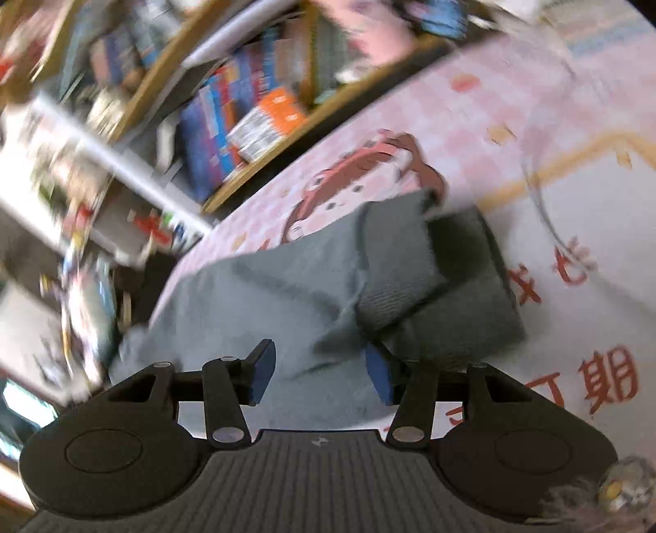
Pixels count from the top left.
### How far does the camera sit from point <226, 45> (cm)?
39.1

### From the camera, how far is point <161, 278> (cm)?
77.3

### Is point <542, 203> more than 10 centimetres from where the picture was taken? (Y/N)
Y

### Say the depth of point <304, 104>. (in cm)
51.3

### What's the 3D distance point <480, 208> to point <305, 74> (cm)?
44.7

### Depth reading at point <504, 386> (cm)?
7.1

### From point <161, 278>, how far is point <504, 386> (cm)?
85.3

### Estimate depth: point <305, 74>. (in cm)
47.2

